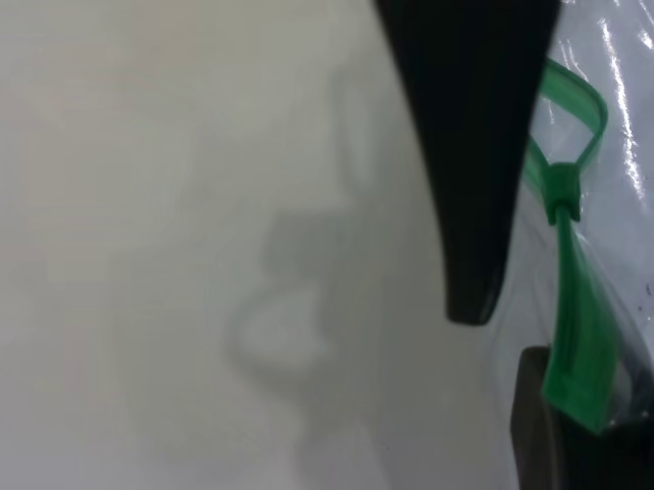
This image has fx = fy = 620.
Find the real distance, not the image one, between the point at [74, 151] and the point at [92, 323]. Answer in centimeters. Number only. 8.3
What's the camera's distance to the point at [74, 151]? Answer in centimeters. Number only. 29.2
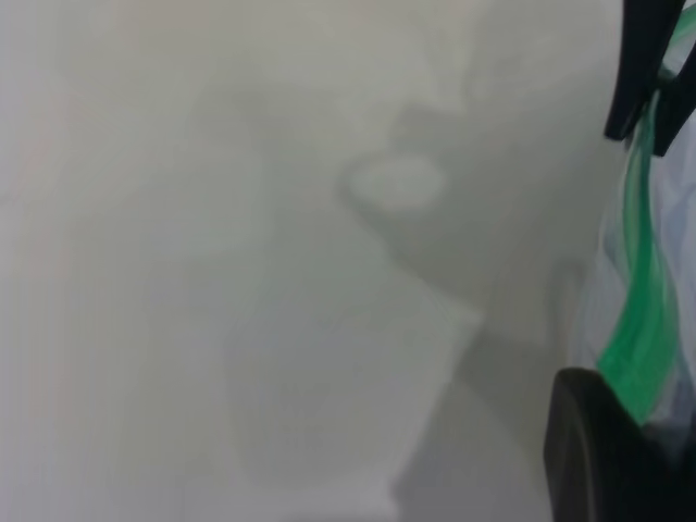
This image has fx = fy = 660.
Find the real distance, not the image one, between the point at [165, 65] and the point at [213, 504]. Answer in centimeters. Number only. 23.5
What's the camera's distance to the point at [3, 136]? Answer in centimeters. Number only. 35.7
